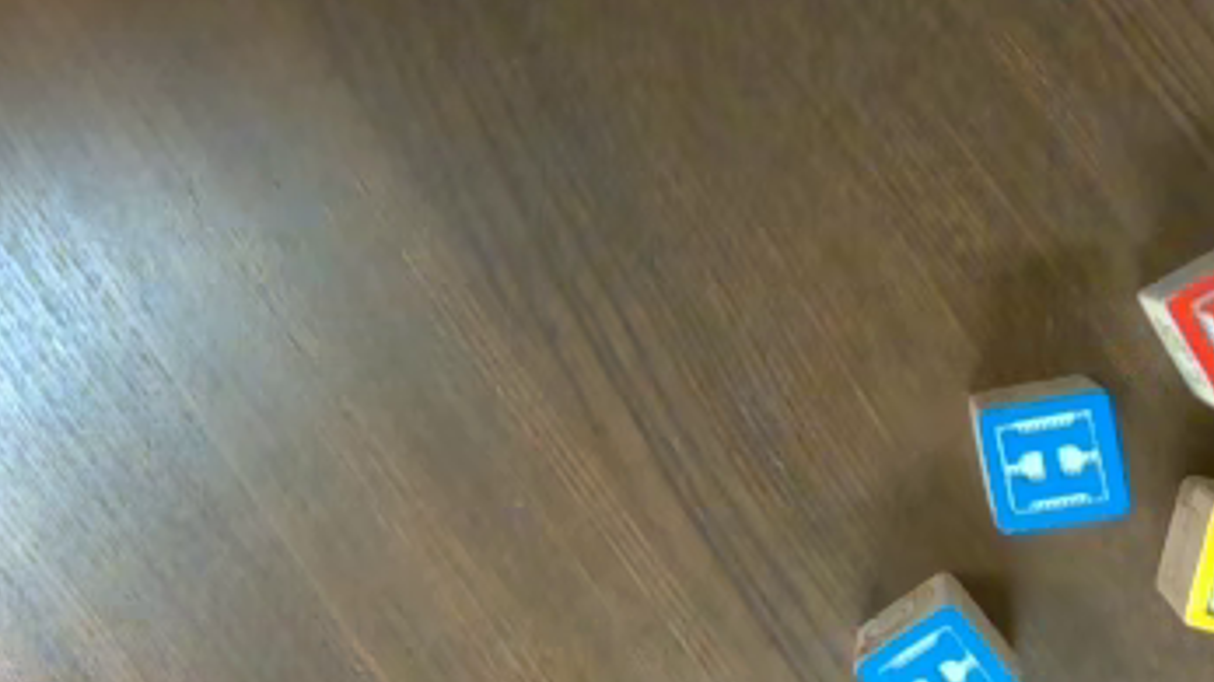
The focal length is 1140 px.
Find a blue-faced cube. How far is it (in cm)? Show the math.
Position in the image: (1054, 470)
Edges: (1039, 386), (1064, 527)
Span in the image = √((1064 − 1039)² + (527 − 386)²) = 143 px
Actual span ≈ 3.3 cm
Distance = focal length × actual span / span in the image = 1140 × 3.3 / 143 = 26.3 cm
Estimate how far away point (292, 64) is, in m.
0.329
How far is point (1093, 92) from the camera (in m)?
0.282
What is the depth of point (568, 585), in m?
0.325
